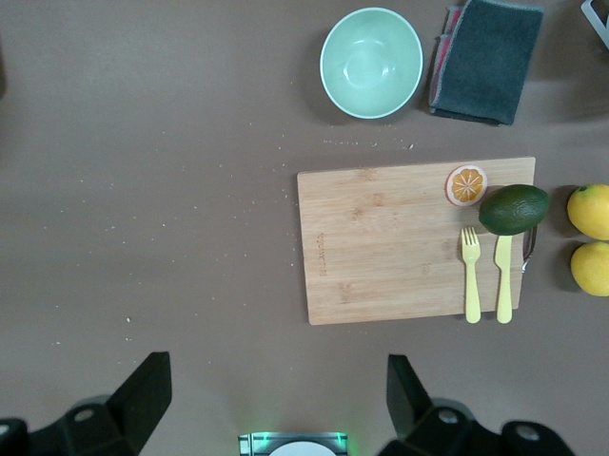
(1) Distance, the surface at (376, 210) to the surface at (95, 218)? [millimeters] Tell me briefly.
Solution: The surface at (376, 210) and the surface at (95, 218) are 406 millimeters apart.
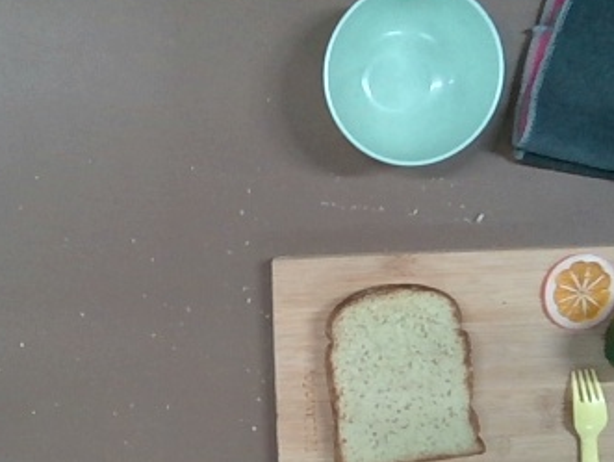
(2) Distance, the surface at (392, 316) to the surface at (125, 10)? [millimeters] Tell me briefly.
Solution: The surface at (392, 316) and the surface at (125, 10) are 298 millimeters apart.
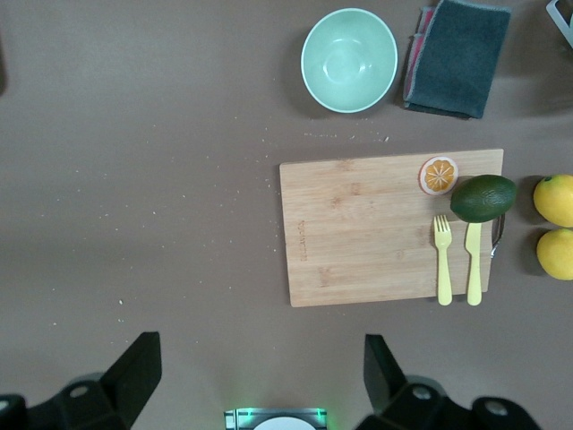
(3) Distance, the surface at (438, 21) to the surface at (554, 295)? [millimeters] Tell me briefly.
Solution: The surface at (438, 21) and the surface at (554, 295) are 490 millimeters apart.
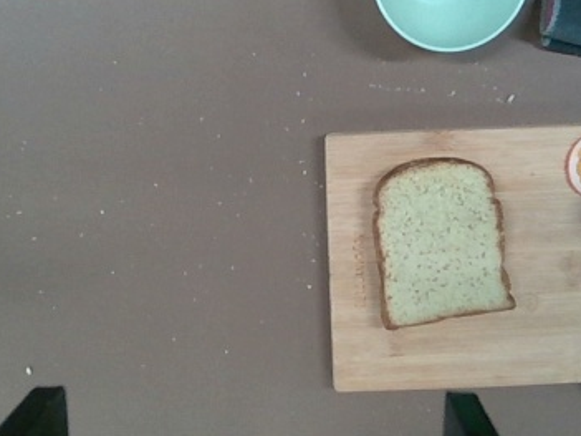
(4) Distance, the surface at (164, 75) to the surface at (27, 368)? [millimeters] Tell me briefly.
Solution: The surface at (164, 75) and the surface at (27, 368) are 309 millimeters apart.
